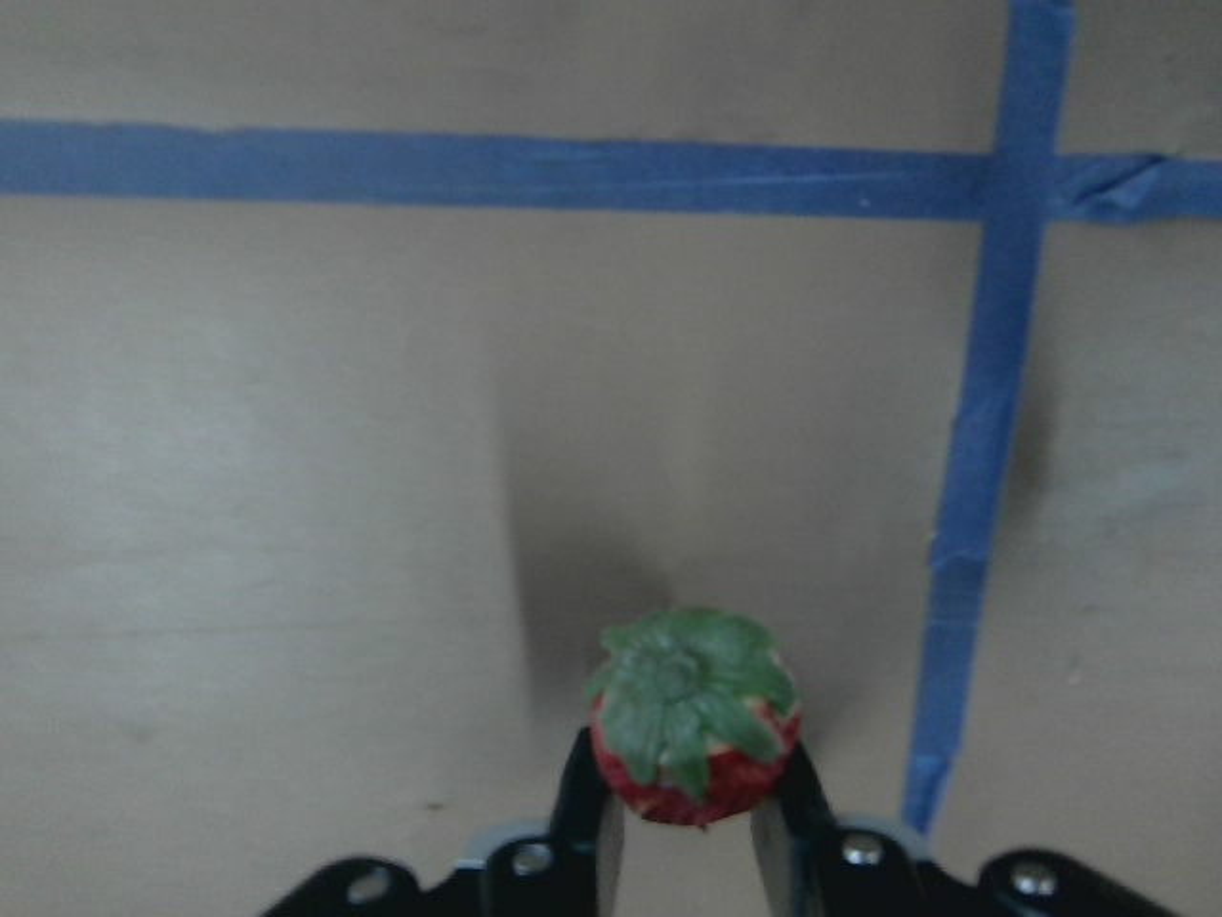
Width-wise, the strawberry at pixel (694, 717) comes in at 0.031 m.
